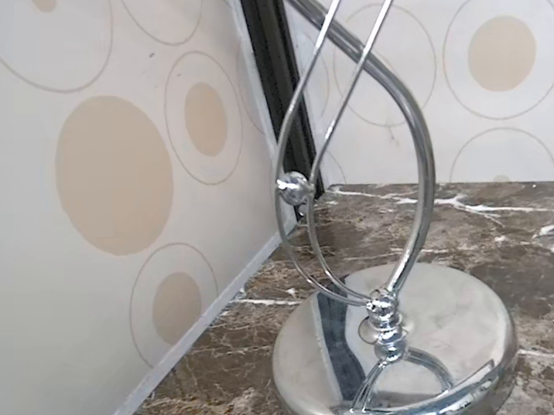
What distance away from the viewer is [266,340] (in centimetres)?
35.1

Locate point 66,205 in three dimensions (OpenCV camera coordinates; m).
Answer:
(-0.133, 0.003, 0.366)

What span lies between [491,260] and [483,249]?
17 millimetres

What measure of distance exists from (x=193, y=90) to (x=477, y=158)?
0.271 meters

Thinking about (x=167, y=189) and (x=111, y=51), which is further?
(x=167, y=189)

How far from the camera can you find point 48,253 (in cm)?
35.2

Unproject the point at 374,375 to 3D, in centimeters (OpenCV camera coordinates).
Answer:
(5.2, 8.5, 26.5)

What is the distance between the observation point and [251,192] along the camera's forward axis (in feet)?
1.760

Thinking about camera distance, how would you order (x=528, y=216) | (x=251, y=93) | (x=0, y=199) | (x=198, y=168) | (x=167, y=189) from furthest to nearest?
1. (x=251, y=93)
2. (x=198, y=168)
3. (x=167, y=189)
4. (x=528, y=216)
5. (x=0, y=199)

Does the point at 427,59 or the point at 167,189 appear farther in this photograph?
the point at 427,59

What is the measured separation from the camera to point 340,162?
58.4 cm

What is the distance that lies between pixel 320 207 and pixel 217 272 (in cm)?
11.6

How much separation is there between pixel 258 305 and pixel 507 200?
0.228m

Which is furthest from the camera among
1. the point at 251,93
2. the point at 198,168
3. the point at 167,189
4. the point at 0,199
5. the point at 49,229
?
the point at 251,93

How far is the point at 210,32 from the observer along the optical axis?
0.499 meters

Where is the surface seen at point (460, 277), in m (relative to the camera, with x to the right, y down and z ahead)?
(0.118, 0.042, 0.318)

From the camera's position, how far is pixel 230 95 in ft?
1.693

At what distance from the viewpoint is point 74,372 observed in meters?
0.356

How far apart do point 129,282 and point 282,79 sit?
0.249 m

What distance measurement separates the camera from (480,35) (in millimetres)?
465

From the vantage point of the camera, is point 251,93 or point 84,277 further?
point 251,93

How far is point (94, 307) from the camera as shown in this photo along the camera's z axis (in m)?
0.376

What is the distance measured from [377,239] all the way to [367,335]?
0.149 meters
